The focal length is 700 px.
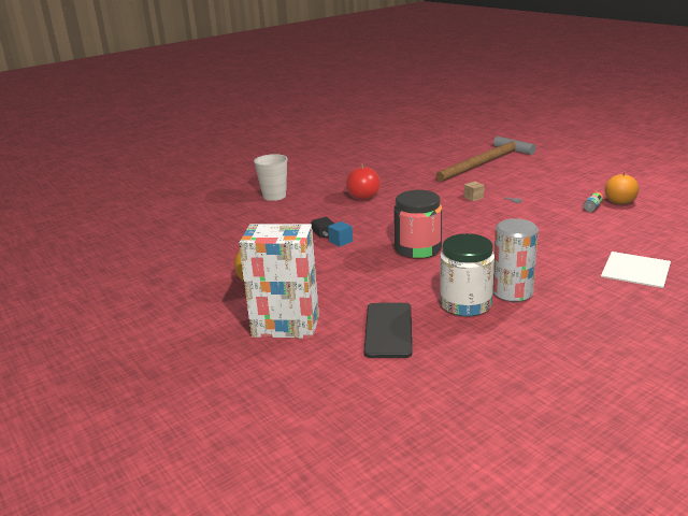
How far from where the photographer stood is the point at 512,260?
3.590 feet

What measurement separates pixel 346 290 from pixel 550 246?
15.84 inches

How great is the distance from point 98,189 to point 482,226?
3.060 feet

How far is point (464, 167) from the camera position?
1.65 m

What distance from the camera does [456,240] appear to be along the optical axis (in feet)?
3.59

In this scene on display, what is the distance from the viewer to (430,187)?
1596 mm

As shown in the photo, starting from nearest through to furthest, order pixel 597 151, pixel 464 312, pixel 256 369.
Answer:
pixel 256 369
pixel 464 312
pixel 597 151

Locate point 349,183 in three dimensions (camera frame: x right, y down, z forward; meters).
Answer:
(0.013, -0.163, 1.520)

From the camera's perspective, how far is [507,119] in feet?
6.68

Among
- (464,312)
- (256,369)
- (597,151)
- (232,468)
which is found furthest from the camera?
(597,151)

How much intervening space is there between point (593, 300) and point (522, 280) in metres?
0.12

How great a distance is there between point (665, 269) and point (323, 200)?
2.353 feet

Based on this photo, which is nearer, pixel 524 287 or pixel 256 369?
pixel 256 369

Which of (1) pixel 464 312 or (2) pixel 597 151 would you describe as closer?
(1) pixel 464 312

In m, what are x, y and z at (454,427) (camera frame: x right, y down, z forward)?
(0.138, 0.212, 0.873)

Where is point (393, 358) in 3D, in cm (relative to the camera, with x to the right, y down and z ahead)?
(7.2, 14.5, 101.1)

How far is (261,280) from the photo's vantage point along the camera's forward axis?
1.03m

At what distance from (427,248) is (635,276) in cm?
35.6

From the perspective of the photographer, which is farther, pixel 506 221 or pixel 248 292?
pixel 506 221

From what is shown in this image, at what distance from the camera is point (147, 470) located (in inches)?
32.87

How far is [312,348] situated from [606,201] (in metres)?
0.78

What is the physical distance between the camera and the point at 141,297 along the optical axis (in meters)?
1.21

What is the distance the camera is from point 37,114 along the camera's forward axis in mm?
2394
